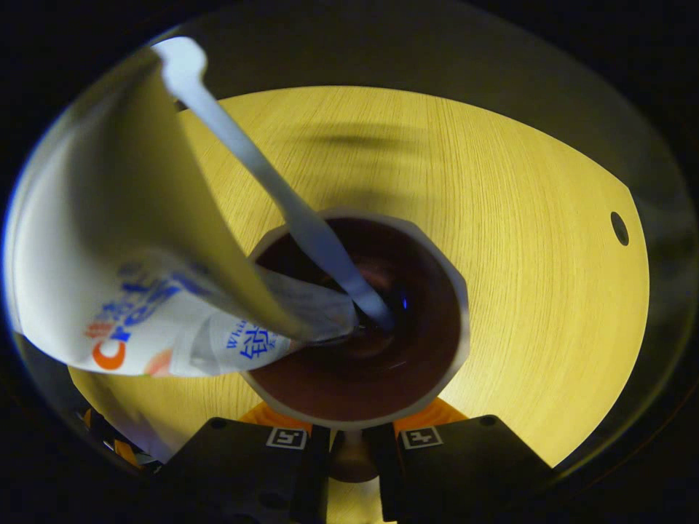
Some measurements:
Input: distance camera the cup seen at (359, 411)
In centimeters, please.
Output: 6.7 centimeters.
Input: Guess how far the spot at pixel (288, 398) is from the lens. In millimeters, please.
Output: 66 millimeters.
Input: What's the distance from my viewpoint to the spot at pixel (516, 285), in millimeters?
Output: 155 millimeters.
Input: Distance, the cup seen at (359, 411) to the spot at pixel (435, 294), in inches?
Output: 2.2 inches.
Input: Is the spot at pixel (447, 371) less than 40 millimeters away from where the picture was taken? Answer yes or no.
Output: No.
